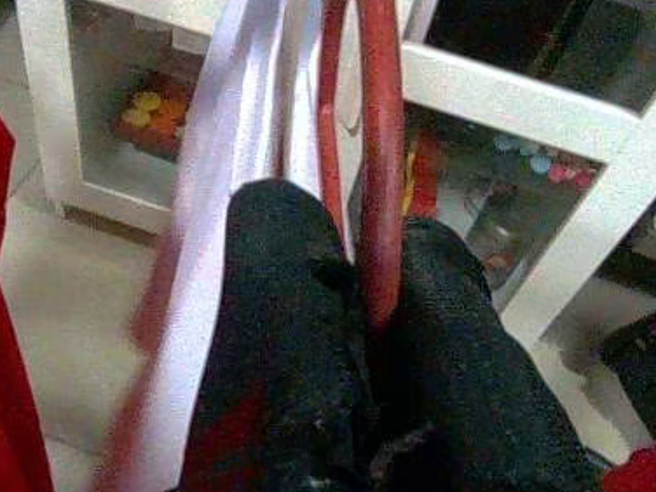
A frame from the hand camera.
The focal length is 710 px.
less depth (the spot at pixel <414, 255> vs the spot at pixel <567, 281>): The spot at pixel <414, 255>
dist the spot at pixel <414, 255> to the spot at pixel <533, 377>: 1.9 centimetres
camera depth of the spot at pixel <355, 377>: 6.4 centimetres
viewer distance to the spot at pixel <533, 377>: 6.9 centimetres
the spot at pixel <487, 362> depth value: 6.8 centimetres
sensor-to-spot at pixel <334, 318> distance: 6.8 centimetres
range to the spot at pixel <424, 231>: 8.6 centimetres
